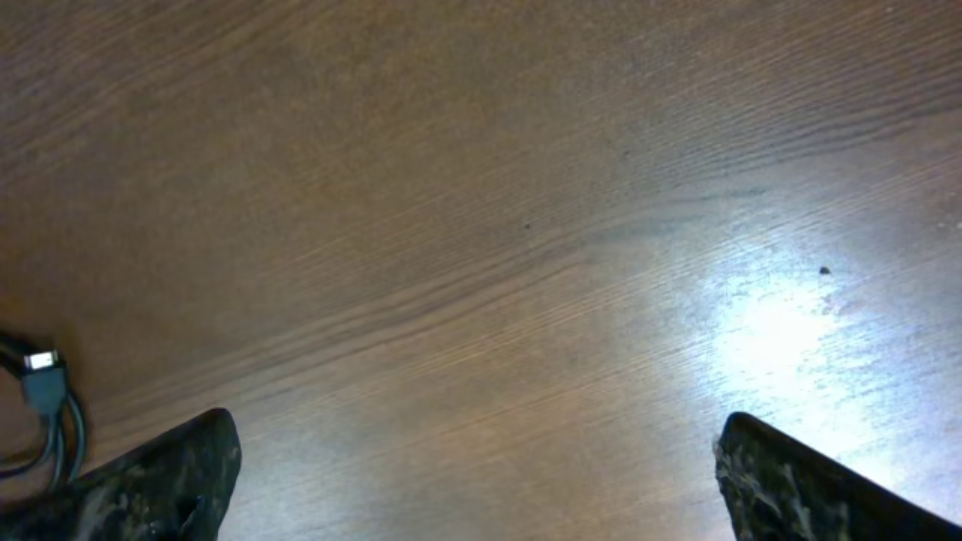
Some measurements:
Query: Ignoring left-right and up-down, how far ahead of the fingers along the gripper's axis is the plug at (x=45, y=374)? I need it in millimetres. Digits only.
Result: 169
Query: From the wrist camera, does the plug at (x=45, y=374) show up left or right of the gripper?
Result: left
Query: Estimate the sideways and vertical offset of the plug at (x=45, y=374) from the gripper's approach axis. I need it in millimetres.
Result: left 266, down 111
